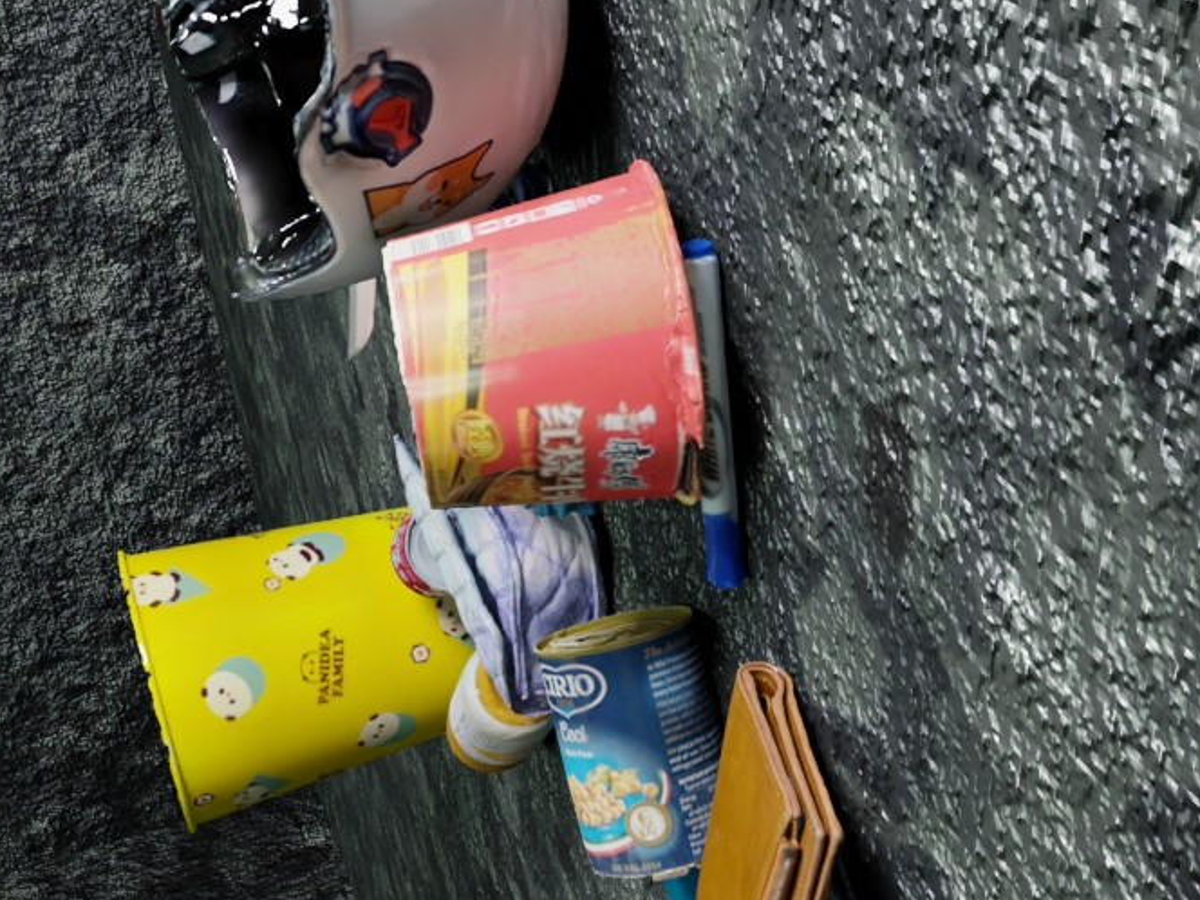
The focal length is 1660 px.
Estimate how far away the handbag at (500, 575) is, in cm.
96.3
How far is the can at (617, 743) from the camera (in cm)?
77.1
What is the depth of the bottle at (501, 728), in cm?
111.4
